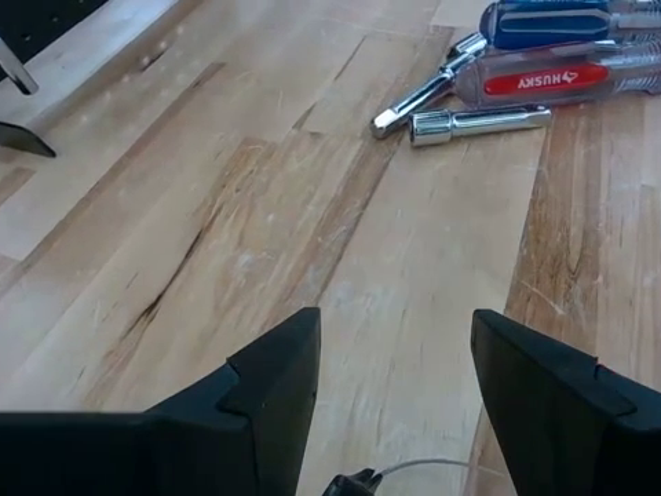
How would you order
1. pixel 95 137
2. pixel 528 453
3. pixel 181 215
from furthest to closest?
pixel 95 137 > pixel 181 215 > pixel 528 453

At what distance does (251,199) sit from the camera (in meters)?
0.22

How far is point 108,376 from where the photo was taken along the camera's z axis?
17.7 centimetres

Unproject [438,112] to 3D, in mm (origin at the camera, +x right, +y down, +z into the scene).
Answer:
(54, -67, 219)

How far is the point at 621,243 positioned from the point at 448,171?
0.266 ft

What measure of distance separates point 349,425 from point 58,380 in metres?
0.12

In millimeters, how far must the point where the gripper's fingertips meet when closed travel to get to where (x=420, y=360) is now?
58

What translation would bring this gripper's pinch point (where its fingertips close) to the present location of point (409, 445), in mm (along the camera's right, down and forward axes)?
(10, 45, 35)

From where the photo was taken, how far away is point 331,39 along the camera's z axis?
0.995 feet

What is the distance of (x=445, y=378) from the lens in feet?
0.51

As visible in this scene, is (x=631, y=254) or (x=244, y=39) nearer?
(x=631, y=254)

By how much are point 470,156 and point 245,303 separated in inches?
5.05

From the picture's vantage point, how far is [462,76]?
0.23 metres

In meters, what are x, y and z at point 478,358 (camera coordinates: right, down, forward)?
(0.033, 0.025, 0.097)

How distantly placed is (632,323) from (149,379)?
0.18 metres

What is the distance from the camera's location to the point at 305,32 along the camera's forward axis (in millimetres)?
315

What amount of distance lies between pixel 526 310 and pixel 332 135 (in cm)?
13.6

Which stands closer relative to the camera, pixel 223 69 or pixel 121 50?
pixel 223 69

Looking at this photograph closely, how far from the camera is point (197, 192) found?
23.3 centimetres

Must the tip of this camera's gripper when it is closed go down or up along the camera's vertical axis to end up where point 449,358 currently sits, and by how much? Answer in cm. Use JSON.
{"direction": "down", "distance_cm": 2.0}

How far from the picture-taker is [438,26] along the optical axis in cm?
29.3

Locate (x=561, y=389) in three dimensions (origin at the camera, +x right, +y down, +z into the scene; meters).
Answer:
(0.035, 0.021, 0.065)

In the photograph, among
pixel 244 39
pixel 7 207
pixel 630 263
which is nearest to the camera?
pixel 630 263

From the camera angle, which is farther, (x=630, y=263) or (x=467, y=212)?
(x=467, y=212)

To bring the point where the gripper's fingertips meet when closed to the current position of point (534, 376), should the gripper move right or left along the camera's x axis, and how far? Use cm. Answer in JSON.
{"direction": "right", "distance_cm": 1.8}

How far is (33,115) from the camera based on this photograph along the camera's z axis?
0.992 ft

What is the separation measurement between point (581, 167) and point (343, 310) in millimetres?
131
